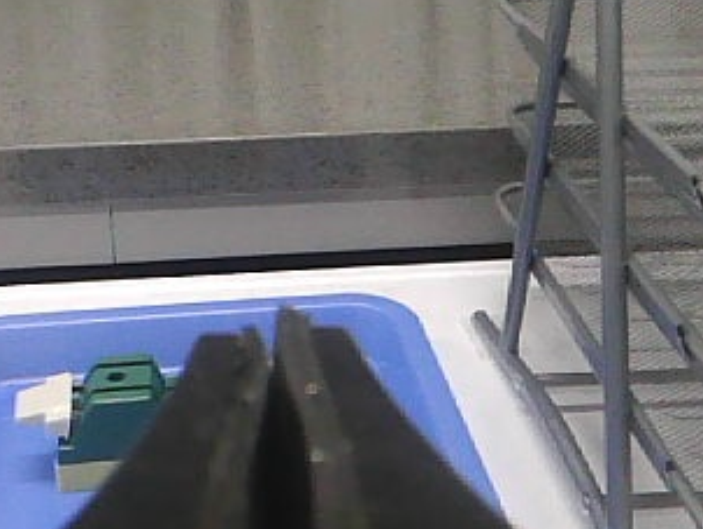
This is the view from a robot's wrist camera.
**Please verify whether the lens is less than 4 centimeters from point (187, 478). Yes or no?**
No

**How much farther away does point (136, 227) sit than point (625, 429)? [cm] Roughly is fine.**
25 centimeters

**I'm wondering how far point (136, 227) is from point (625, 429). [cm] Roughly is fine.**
37 centimeters

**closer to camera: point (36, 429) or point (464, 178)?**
Point (36, 429)

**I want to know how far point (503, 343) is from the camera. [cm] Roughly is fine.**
64 centimeters

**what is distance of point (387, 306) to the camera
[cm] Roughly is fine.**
64 centimeters

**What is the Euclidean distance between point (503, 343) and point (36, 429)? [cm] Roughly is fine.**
25 centimeters

